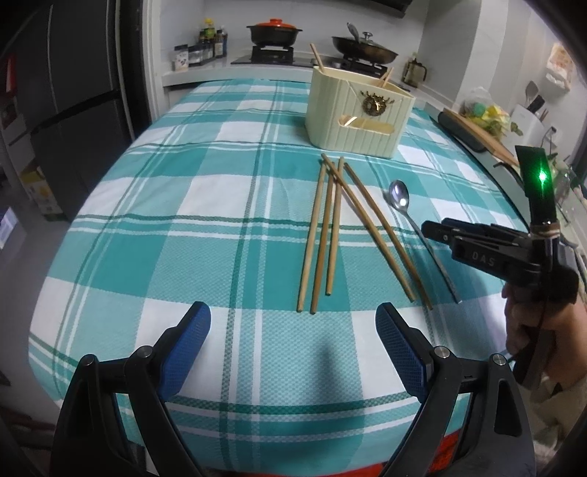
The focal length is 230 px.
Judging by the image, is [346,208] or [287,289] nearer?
[287,289]

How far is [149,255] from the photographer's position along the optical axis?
0.189 meters

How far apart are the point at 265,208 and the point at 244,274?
8.5 cm

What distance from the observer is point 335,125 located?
1.010 feet

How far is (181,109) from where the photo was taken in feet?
1.434

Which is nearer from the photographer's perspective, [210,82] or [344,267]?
[344,267]

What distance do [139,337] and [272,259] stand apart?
13.5cm

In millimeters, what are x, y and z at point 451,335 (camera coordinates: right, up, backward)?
(155, -89, -166)

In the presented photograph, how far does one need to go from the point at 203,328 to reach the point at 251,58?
1.050m

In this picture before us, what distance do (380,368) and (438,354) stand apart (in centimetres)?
9.8

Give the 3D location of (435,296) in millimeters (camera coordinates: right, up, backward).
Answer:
(147, -54, -194)

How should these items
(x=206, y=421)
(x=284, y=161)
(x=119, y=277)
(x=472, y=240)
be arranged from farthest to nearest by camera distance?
(x=284, y=161) → (x=119, y=277) → (x=472, y=240) → (x=206, y=421)

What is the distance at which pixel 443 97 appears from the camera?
764mm

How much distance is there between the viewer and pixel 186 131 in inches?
13.86

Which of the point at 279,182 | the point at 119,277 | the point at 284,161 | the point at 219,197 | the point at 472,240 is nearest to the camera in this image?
the point at 472,240

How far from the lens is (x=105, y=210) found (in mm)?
218

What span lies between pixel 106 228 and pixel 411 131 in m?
0.675

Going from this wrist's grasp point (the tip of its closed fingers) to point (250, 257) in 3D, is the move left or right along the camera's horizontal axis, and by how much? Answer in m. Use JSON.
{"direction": "left", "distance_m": 0.037}

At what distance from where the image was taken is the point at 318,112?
30.5 cm

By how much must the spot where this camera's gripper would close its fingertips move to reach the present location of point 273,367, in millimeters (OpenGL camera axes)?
(-13, -53, -13)

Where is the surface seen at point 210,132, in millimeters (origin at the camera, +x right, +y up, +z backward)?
(-144, 196, -351)

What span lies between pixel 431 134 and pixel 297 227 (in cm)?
58.3

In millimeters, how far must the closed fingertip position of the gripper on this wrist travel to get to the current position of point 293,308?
48

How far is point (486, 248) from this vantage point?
11.7 cm

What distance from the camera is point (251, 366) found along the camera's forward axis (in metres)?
0.142

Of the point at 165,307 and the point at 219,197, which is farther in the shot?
the point at 219,197

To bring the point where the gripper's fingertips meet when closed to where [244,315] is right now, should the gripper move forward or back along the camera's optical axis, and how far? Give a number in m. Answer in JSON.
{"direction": "forward", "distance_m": 0.037}
